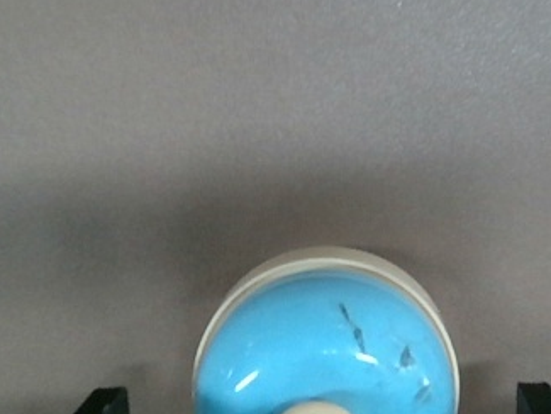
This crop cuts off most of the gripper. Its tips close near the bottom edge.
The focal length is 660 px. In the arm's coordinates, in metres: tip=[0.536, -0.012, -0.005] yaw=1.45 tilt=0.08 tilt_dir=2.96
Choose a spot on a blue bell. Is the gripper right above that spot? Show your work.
Blue bell: pixel (328, 394)
Spot straight below the gripper: (323, 397)
Gap right in the image ~ 0.002 m
Gap up in the image ~ 0.014 m
Image right, in the arm's axes = (cos(yaw), sin(yaw)) = (cos(1.45), sin(1.45)) = (0.121, 0.993)
Image up, in the arm's axes = (-sin(yaw), cos(yaw)) = (-0.993, 0.121)
Move = gap right * image right + gap up * image up = 0.002 * (0.121, 0.993) + 0.014 * (-0.993, 0.121) = (-0.014, 0.004) m
New position = tip + move = (0.536, -0.012) + (-0.014, 0.004) = (0.522, -0.008) m
Length of the move = sqrt((-0.014)**2 + 0.004**2) = 0.015 m
Lined up (within 0.02 m)? 0.015 < 0.02, so yes
